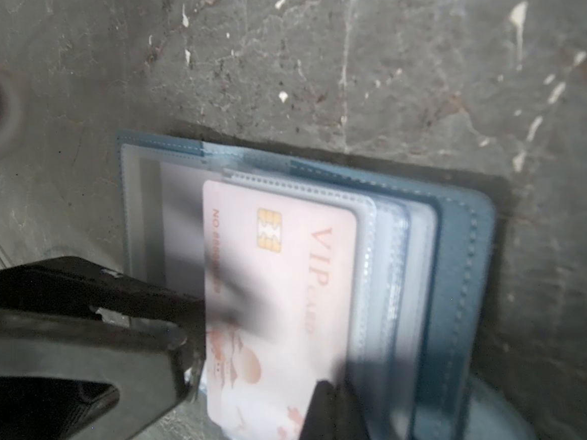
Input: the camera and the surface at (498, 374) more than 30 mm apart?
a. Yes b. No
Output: a. Yes
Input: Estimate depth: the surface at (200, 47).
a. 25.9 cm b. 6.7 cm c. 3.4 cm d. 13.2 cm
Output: d. 13.2 cm
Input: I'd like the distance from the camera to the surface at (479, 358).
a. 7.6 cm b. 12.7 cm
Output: a. 7.6 cm
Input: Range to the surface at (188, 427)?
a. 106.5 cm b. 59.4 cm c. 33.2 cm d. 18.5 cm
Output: d. 18.5 cm
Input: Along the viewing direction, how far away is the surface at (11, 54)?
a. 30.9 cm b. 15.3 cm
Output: a. 30.9 cm
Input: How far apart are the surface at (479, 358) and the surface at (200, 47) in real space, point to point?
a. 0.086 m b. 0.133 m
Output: b. 0.133 m
